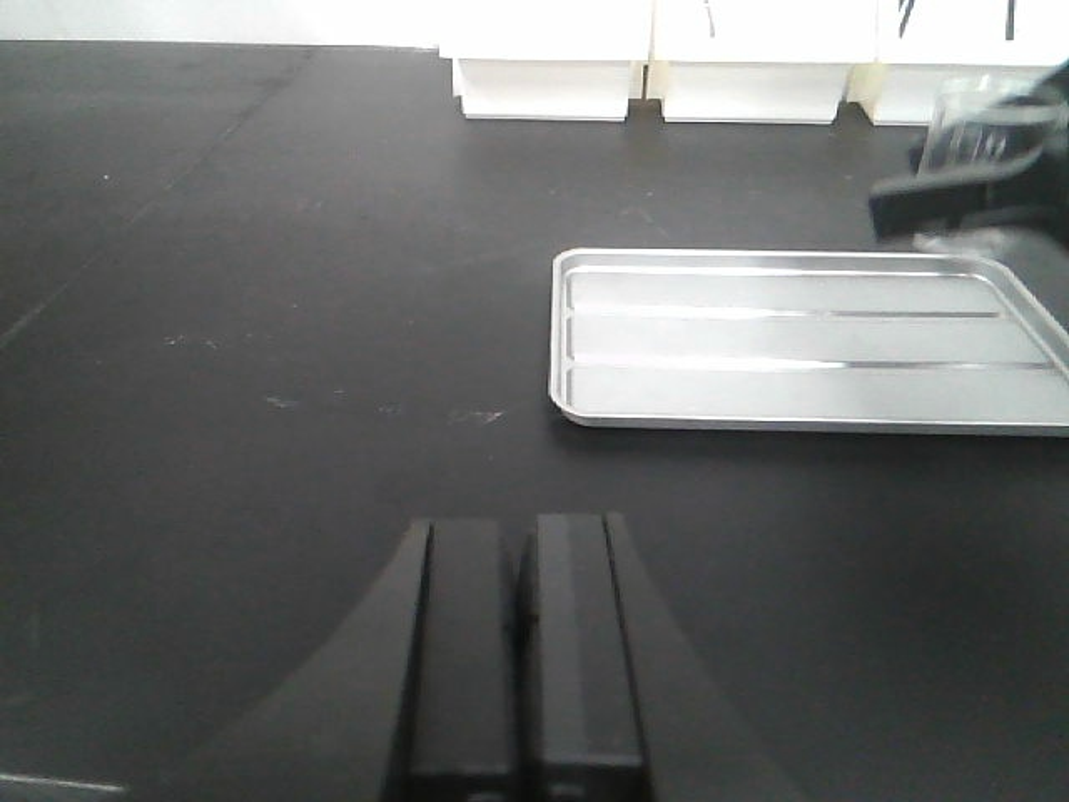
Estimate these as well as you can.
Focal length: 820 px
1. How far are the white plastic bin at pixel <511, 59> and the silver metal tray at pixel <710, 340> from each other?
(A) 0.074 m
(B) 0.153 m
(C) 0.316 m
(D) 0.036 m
(C) 0.316 m
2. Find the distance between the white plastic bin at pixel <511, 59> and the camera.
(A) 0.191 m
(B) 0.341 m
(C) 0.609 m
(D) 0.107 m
(C) 0.609 m
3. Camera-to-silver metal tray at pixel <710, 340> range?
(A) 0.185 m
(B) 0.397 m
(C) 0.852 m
(B) 0.397 m
